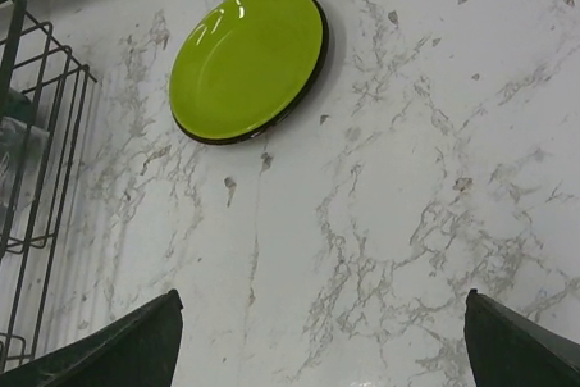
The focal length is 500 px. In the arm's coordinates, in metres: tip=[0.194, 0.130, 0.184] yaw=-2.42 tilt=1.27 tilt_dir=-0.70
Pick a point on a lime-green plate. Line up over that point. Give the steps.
Lime-green plate: pixel (249, 62)
Spot straight below the gripper: (449, 369)
Offset right in the image: about -0.147 m
Offset up in the image: about 0.268 m
Image right, in the arm's axes = (cos(yaw), sin(yaw)) = (cos(-2.42), sin(-2.42)) = (-0.751, -0.661)
Image up, in the arm's axes = (-sin(yaw), cos(yaw)) = (0.661, -0.751)
Move = offset right * image right + offset up * image up = -0.147 * (-0.751, -0.661) + 0.268 * (0.661, -0.751) = (0.288, -0.104) m
Goal = tip + move = (0.194, 0.130) + (0.288, -0.104) = (0.482, 0.026) m
Length of the move = sqrt(0.288^2 + (-0.104)^2) = 0.306 m
Lined up before moving (within 0.02 m)? 0.306 >= 0.02, so no
